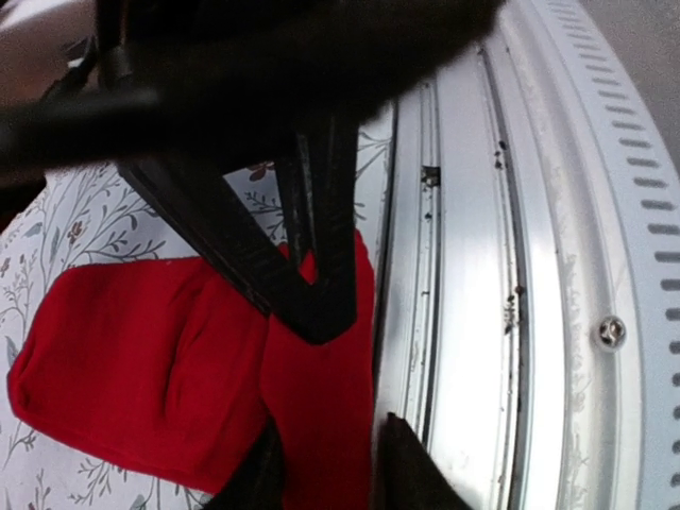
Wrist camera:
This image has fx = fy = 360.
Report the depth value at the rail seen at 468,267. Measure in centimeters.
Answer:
12
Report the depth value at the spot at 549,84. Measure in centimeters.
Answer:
14
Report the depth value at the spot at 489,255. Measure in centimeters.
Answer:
12
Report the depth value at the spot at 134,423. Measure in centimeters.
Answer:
11
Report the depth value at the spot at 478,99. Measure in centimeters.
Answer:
15
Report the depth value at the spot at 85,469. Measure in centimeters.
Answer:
11
